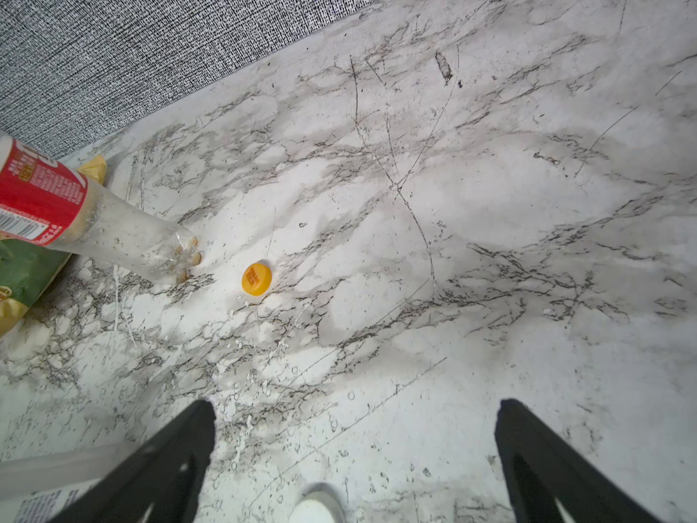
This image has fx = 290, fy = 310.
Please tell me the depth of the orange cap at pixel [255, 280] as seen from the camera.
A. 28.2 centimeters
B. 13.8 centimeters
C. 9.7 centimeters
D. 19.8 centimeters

A

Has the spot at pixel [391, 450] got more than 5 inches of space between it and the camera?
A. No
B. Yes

B

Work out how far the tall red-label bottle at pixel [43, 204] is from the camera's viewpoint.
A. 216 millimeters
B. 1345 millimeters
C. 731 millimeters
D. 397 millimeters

A

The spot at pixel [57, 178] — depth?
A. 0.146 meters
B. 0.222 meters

B

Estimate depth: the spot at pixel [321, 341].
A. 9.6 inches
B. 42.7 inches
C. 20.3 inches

A

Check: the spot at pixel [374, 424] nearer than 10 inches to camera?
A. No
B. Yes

B

